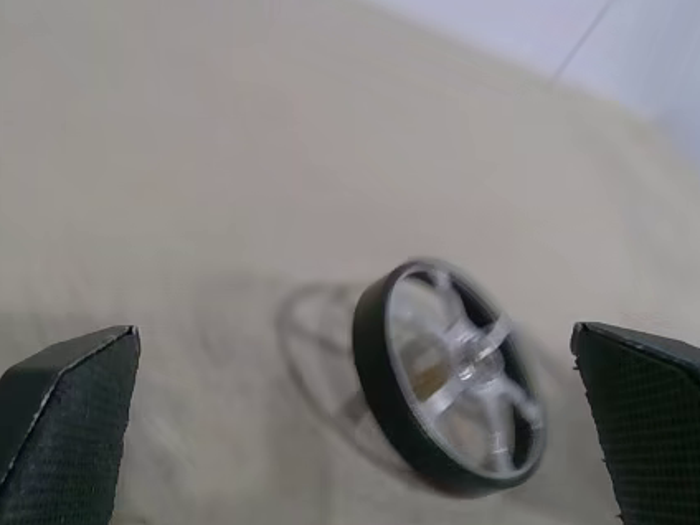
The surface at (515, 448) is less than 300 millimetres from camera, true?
Yep.
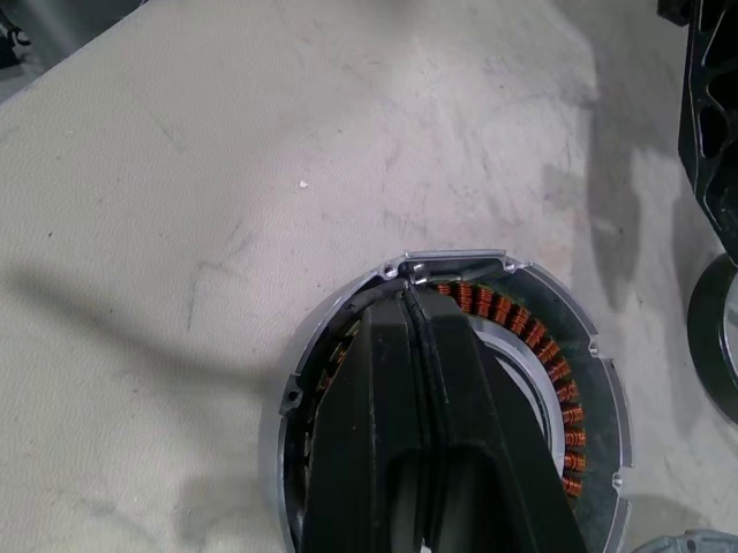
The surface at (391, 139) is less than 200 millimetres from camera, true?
Yep.
